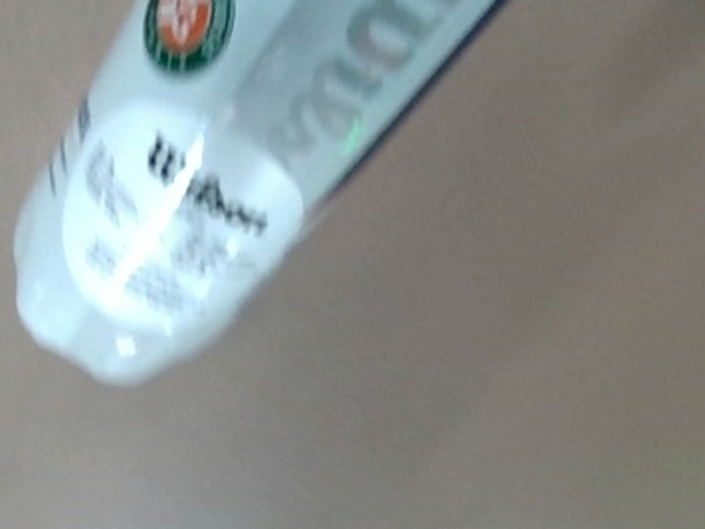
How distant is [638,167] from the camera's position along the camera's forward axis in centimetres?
25.4

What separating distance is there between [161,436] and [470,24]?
0.256 m

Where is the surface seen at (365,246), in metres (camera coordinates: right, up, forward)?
(0.004, 0.006, 0.279)

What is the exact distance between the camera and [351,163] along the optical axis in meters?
0.188

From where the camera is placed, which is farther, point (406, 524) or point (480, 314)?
point (406, 524)

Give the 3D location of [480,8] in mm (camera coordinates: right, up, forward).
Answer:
(26, 52, 162)

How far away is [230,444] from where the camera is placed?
0.351m

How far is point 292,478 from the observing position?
362mm

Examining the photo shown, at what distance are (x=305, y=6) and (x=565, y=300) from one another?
0.170m

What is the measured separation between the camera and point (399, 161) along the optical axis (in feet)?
0.847

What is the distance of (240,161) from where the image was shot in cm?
17.7

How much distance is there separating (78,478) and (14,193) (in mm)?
172

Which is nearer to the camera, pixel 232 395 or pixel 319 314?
pixel 319 314

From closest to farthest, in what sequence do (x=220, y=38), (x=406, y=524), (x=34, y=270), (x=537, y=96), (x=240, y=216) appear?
(x=220, y=38), (x=240, y=216), (x=34, y=270), (x=537, y=96), (x=406, y=524)

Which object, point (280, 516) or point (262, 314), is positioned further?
point (280, 516)

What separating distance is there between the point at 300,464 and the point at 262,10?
246 millimetres

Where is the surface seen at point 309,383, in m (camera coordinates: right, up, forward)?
(-0.019, -0.050, 0.323)

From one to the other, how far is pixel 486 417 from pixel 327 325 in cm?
7.9

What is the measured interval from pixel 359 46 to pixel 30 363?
24.2cm

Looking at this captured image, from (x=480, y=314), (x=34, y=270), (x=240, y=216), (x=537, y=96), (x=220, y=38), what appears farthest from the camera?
(x=480, y=314)

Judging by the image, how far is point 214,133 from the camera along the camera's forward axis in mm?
172

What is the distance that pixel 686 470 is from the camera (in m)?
0.334

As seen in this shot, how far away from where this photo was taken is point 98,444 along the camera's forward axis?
36.1 cm
